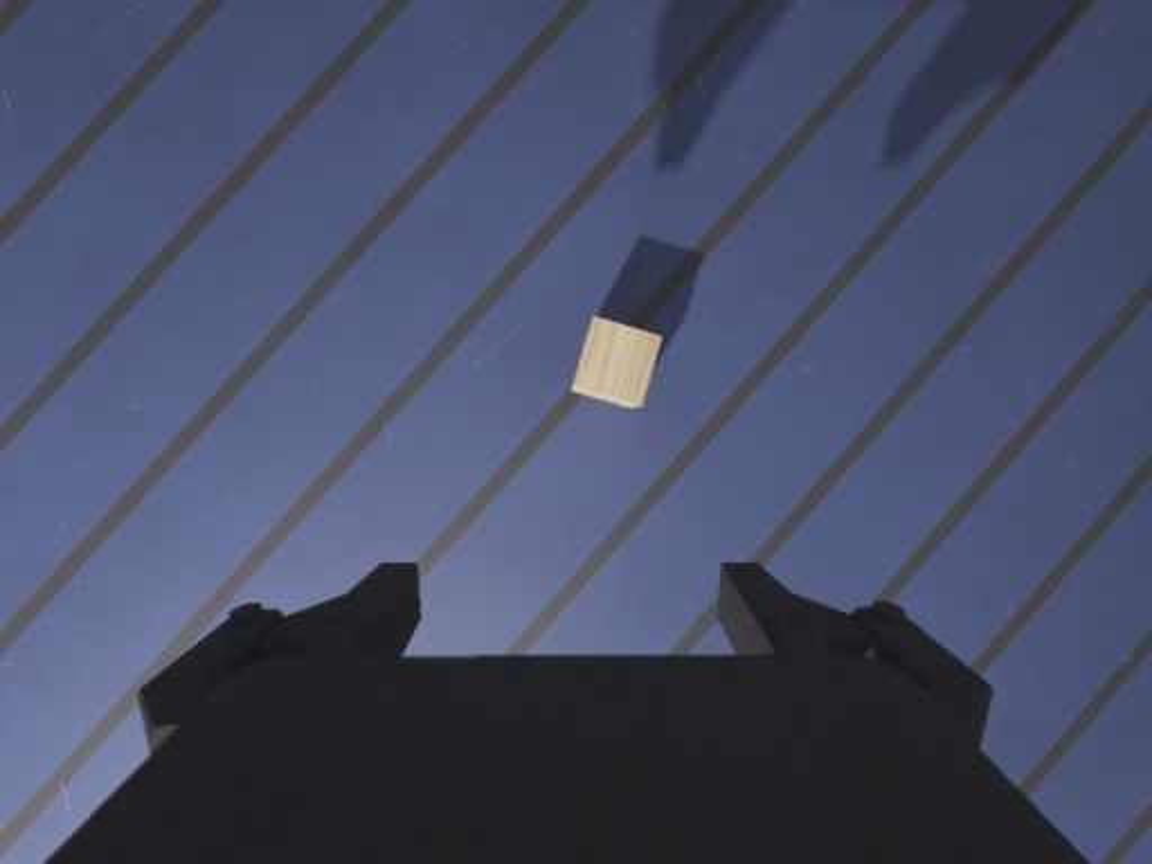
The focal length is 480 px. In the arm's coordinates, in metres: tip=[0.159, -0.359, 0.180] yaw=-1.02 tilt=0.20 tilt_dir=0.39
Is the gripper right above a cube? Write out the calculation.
Cube: at (615, 363)
Spot straight below the gripper: (562, 511)
Offset right in the picture ~ 0.018 m
Offset up in the picture ~ 0.057 m
Picture right, in the arm's axes = (cos(yaw), sin(yaw)) = (cos(-1.02), sin(-1.02)) = (0.523, -0.852)
Picture up, in the arm's axes = (-sin(yaw), cos(yaw)) = (0.852, 0.523)
Move = offset right * picture right + offset up * picture up = 0.018 * (0.523, -0.852) + 0.057 * (0.852, 0.523) = (0.058, 0.014) m
Target = tip + move = (0.159, -0.359) + (0.058, 0.014) = (0.217, -0.345) m
Length of the move = sqrt(0.058**2 + 0.014**2) = 0.060 m
Lined up (within 0.02 m)? 0.060 >= 0.02, so no
